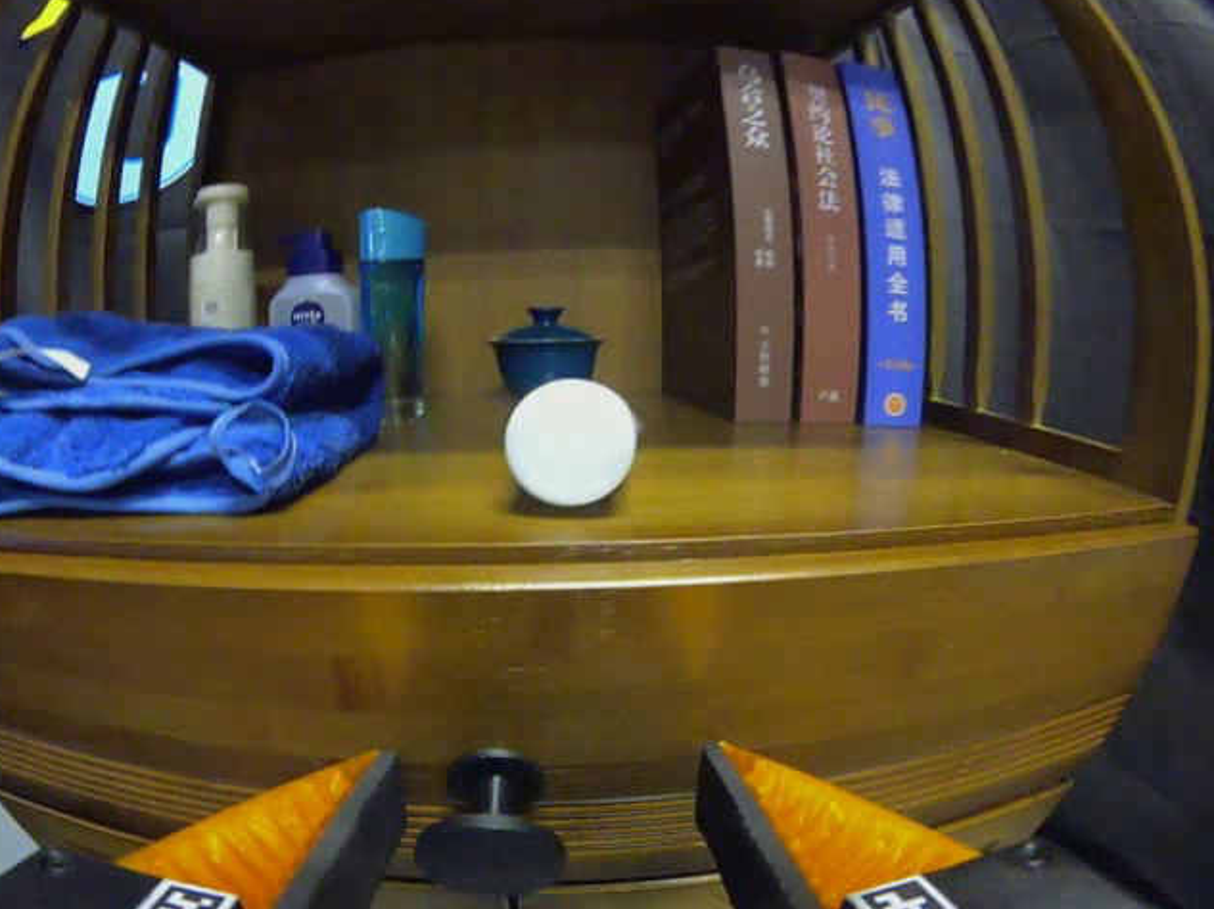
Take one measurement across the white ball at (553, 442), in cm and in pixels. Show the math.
Physical size ~ 3.6 cm
Endpoints: (505, 442), (635, 442)
Apparent size = 635 - 505 = 130 px
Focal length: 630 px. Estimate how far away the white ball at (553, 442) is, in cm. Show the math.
Depth = focal length * physical size / apparent size = 630 * 3.6 / 130 = 17.4 cm
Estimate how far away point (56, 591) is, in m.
0.133
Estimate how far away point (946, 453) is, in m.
0.248
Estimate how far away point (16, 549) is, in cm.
14.8
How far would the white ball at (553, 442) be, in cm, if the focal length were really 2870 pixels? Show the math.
Depth = focal length * physical size / apparent size = 2870 * 3.6 / 130 = 79.5 cm
